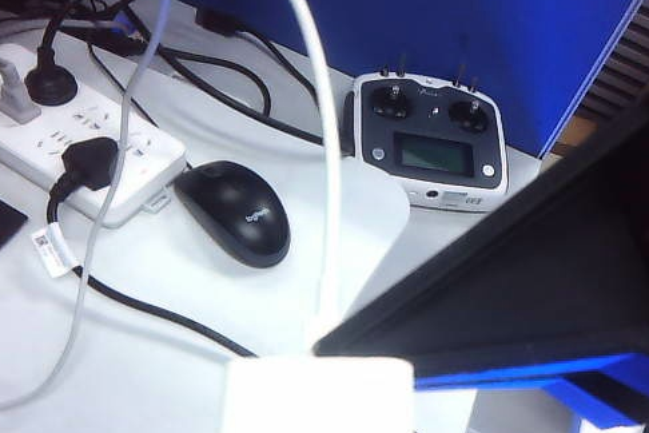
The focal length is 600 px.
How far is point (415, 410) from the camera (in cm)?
50.8
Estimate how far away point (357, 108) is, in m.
0.63
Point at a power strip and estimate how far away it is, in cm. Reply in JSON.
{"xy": [63, 132], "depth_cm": 47.3}
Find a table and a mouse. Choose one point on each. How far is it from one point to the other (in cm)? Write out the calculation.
Table: pixel (16, 332), depth ≈ 40.4 cm
Mouse: pixel (231, 211), depth ≈ 46.1 cm
Gap across the image ≈ 15.6 cm
Depth gap = 46.1 - 40.4 = 5.7 cm
Total distance = √(gap across the image² + depth gap²) = √(15.6² + 5.7²) = 16.6 cm
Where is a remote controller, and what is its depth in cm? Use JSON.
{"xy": [429, 138], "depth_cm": 63.5}
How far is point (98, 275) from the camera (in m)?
0.44
